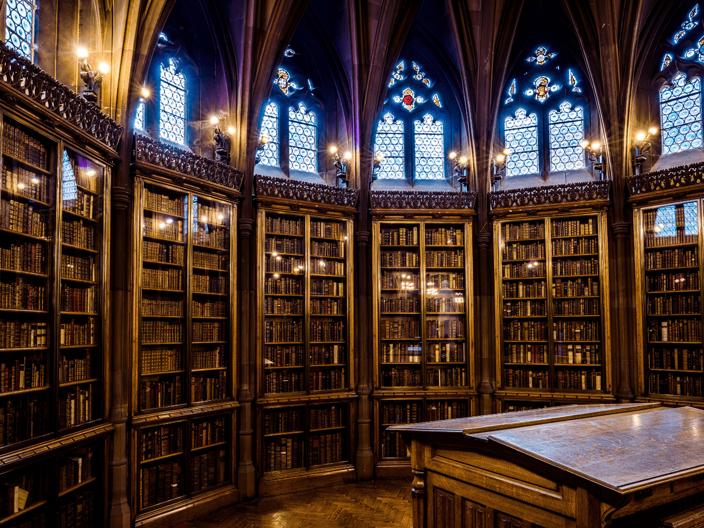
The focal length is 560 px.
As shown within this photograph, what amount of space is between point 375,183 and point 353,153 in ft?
2.56

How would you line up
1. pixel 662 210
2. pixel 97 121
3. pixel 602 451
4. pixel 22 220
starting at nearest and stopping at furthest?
pixel 602 451 → pixel 22 220 → pixel 97 121 → pixel 662 210

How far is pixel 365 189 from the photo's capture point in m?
7.80

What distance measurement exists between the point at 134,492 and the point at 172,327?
1669 millimetres

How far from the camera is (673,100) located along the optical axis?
7.86 m

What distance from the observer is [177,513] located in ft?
18.6

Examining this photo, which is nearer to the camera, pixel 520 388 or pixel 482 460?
pixel 482 460

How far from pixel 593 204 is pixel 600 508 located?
5599mm

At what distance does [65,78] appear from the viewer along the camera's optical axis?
17.0 feet

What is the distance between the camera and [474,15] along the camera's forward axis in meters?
7.79

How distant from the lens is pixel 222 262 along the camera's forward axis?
658 centimetres

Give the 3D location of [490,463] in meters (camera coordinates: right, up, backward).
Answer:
(0.83, -1.20, -3.40)

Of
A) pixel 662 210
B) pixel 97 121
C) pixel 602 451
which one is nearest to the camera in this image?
pixel 602 451

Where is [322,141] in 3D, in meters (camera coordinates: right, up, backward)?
(-0.44, 1.82, -8.26)

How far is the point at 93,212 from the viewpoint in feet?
16.9

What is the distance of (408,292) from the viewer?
26.0ft

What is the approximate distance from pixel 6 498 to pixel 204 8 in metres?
5.63

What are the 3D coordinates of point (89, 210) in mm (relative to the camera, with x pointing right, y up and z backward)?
(-2457, 500, -5095)

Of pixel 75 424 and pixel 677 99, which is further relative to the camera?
pixel 677 99

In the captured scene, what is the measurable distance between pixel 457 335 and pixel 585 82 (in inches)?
166

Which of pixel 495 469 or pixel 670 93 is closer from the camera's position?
pixel 495 469

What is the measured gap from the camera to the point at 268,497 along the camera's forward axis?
660 centimetres

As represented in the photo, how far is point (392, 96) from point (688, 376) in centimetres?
554
